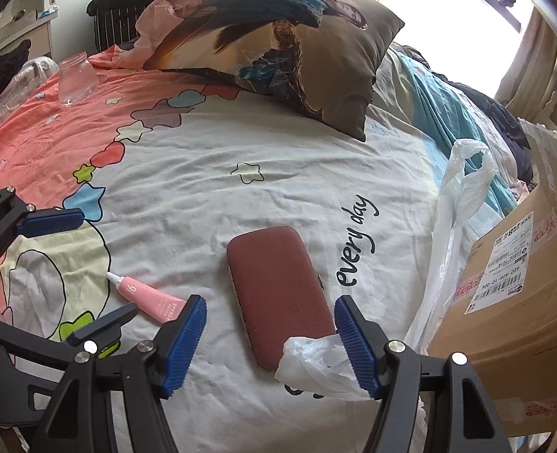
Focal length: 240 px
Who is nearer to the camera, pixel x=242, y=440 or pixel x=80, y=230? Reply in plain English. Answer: That's pixel x=242, y=440.
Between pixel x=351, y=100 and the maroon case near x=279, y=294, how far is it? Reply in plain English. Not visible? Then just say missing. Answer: Roughly 28.8 cm.
